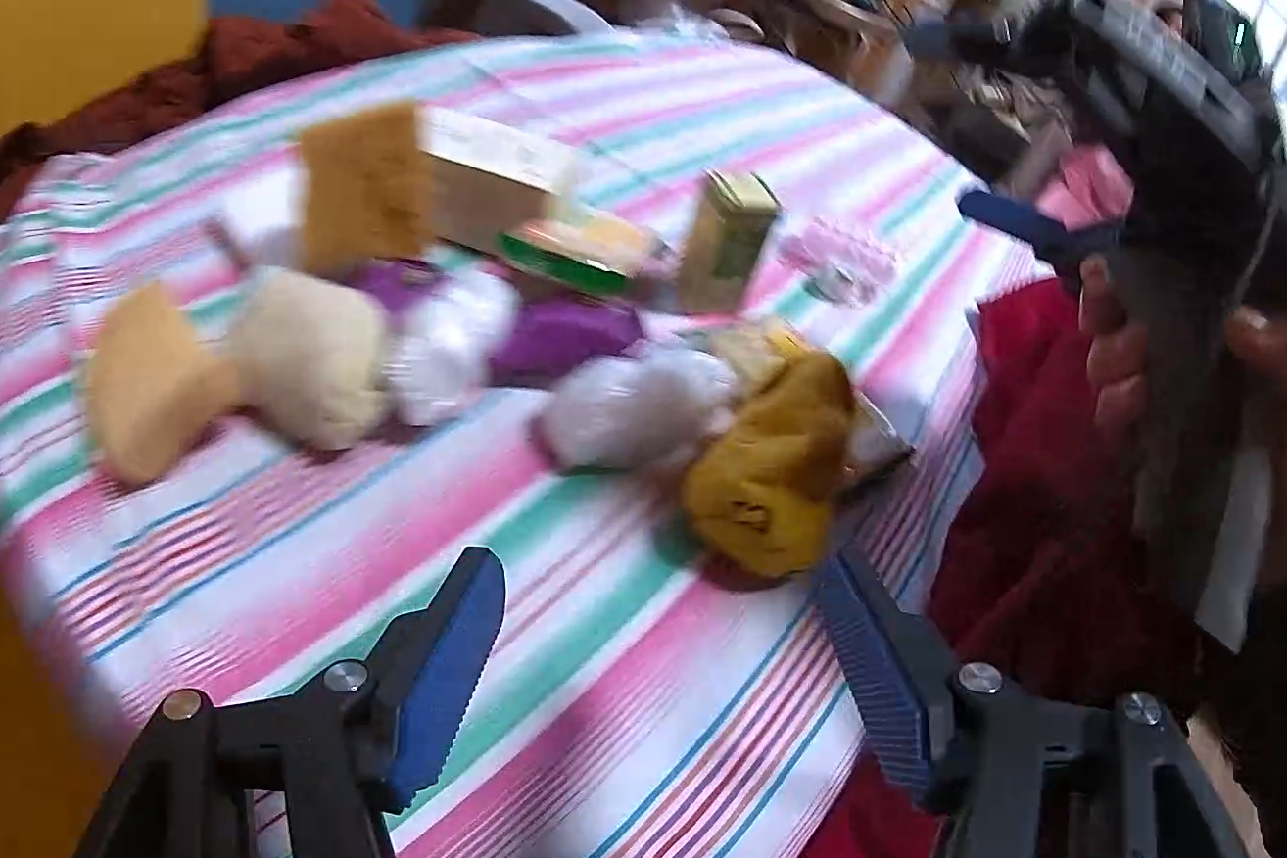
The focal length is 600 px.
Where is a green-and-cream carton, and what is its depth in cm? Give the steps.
Position in the image: (725, 240)
Endpoints: (688, 233), (761, 257)
Apparent size = √((761 − 688)² + (257 − 233)²) = 77 px
True size ≈ 3.8 cm
Distance from the camera = focal length × true size / apparent size = 600 × 3.8 / 77 = 29.6 cm
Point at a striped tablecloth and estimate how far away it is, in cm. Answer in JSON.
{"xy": [636, 102], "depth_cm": 46.6}
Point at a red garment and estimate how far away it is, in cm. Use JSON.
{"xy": [1039, 454], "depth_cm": 20.3}
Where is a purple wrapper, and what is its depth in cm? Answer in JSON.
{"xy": [559, 332], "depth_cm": 23.9}
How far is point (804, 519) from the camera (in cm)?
20.4
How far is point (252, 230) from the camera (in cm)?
24.6
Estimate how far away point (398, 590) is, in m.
0.182
